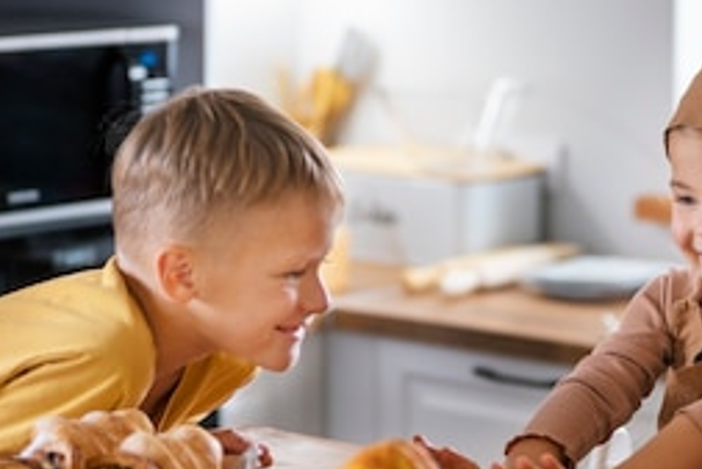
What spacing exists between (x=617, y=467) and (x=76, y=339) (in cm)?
52

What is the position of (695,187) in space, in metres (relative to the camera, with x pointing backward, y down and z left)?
(-2.31, -0.04, -0.33)

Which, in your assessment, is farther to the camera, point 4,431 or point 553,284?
point 553,284

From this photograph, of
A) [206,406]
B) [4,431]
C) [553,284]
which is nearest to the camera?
[4,431]

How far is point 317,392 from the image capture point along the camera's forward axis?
14.5 ft

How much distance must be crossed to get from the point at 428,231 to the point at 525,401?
0.65 meters

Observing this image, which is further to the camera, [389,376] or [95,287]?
[389,376]

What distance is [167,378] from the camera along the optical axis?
7.90ft

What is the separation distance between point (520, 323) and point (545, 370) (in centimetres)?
12

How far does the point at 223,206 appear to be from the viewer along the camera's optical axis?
230cm

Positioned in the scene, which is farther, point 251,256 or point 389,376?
point 389,376

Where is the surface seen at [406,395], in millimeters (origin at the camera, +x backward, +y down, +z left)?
(-4275, 283, -98)

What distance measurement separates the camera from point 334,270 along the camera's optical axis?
4455mm

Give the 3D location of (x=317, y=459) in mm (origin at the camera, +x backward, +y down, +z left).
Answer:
(-2408, 221, 32)

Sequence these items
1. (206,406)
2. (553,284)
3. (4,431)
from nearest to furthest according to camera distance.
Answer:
(4,431) → (206,406) → (553,284)

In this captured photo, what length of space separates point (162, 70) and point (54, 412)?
89.7 inches

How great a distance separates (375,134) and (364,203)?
0.31m

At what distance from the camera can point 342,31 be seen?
5044mm

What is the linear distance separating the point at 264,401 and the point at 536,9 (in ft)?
3.12

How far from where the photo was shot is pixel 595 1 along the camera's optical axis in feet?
15.1

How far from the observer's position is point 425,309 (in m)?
4.24

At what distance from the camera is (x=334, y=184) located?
2.35 metres

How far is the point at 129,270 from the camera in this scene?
7.71ft
